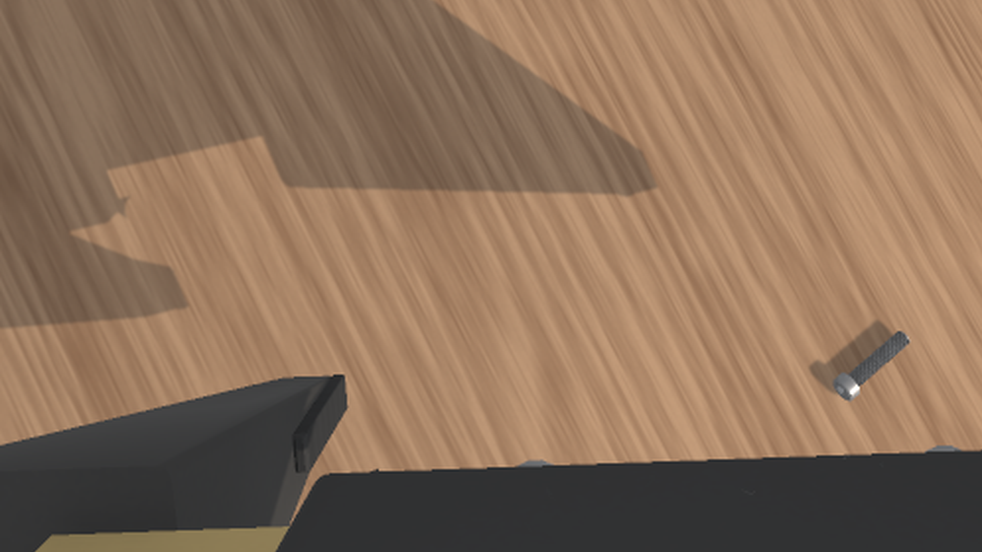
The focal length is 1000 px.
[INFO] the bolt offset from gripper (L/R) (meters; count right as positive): 0.035
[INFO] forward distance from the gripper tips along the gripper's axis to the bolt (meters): 0.036
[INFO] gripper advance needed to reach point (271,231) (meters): 0.027
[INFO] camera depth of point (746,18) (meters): 0.192
